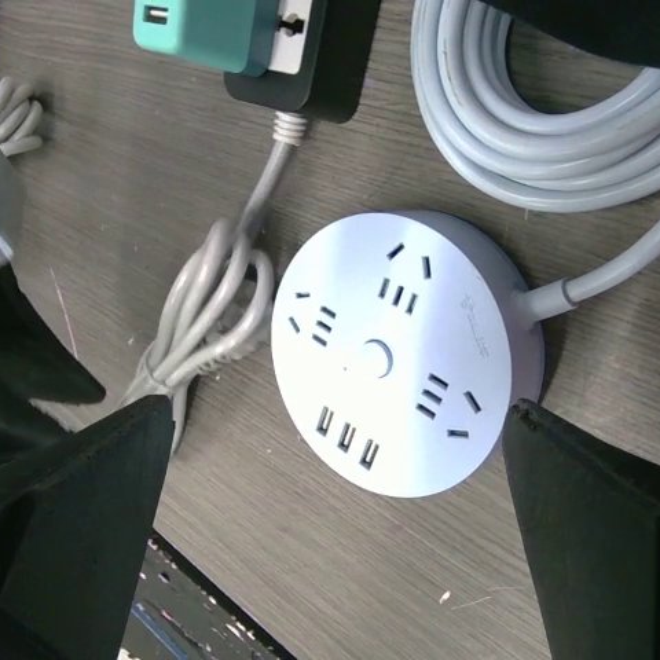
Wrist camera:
Assuming camera axes x right, y down, z forward, what's the position vector of the round white socket with respect to the gripper fingertips, in millimetres?
=> (25, -17, 63)
hey, could you tell me where the black power strip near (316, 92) is compared to the gripper's fingertips? i'd like x, y, z in millimetres, with the camera's axes being x right, y down, z forward.
=> (-8, -111, 77)
Give the teal plug's coordinates in the camera frame, in millimetres, with axes x right, y down, z forward.
=> (-45, -105, 205)
